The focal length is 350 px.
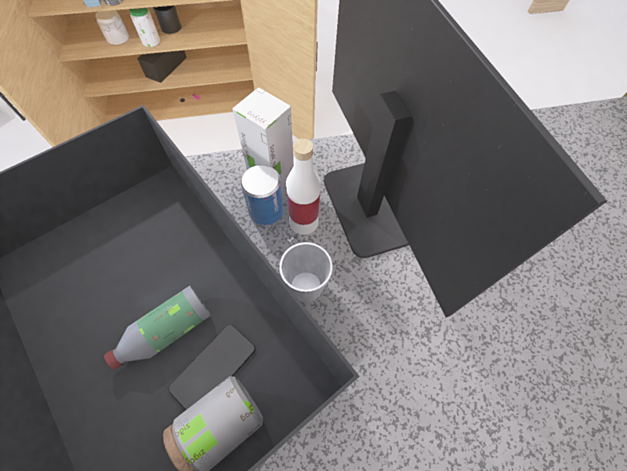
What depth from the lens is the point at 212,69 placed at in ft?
5.479

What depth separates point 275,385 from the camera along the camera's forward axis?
0.590 m

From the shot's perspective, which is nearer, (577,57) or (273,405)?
(273,405)

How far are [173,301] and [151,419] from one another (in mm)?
186

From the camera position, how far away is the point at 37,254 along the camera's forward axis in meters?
0.693

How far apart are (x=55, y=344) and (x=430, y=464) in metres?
0.655

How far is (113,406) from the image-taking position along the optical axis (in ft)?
1.876

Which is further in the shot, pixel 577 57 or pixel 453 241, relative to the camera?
pixel 577 57

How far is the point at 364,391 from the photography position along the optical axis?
592 mm

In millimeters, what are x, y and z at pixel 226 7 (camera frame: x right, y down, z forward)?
(-396, -1032, 1602)

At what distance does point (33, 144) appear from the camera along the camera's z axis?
65.99 inches

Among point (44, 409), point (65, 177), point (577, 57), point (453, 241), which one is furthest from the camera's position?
point (577, 57)

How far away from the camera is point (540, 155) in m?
0.313

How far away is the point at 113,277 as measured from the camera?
2.210 ft

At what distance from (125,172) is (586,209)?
0.764 metres

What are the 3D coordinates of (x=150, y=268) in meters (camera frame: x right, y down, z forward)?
(-0.316, 0.063, 0.684)

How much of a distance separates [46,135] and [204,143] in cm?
61.5

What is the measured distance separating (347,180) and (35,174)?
58.3cm

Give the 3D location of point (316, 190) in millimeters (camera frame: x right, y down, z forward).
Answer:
(5, -78, 608)

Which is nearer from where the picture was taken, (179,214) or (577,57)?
(179,214)

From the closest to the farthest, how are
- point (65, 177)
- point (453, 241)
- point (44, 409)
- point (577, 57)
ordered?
point (453, 241)
point (44, 409)
point (65, 177)
point (577, 57)

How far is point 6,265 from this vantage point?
2.234 feet

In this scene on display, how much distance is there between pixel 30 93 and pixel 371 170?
1.272 m
